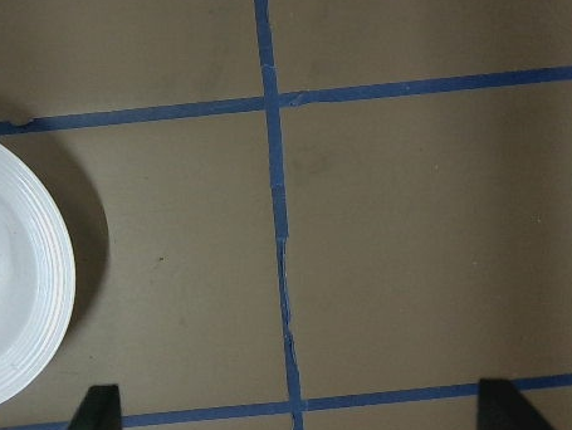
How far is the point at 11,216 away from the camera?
0.41 meters

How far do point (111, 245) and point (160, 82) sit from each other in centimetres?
12.9

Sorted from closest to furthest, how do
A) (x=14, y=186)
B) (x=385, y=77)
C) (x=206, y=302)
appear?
(x=14, y=186) < (x=385, y=77) < (x=206, y=302)

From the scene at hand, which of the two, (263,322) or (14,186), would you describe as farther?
(263,322)

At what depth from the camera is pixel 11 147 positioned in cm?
41.7

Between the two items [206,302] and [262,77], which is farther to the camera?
[206,302]

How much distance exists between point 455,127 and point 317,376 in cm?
22.0

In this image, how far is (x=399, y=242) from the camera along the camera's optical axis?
0.45m

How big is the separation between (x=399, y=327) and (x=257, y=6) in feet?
0.87

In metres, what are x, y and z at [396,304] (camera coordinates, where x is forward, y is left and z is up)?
(0.460, -0.085, -0.069)

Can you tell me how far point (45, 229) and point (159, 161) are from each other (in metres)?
0.09

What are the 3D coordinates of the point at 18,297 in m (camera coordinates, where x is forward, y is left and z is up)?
(0.425, 0.198, -0.061)

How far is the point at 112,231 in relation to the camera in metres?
0.43

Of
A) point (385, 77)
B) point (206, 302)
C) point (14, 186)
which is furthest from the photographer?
point (206, 302)

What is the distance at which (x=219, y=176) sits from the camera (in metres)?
0.43

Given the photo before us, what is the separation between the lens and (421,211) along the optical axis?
0.45 m

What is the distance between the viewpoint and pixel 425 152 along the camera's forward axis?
1.433ft

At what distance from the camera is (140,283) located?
0.44 metres

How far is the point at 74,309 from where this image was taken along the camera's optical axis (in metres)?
0.45

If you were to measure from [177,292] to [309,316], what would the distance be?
10.4cm

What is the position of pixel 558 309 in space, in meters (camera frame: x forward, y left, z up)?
(0.469, -0.212, -0.074)

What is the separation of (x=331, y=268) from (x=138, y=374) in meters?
0.17
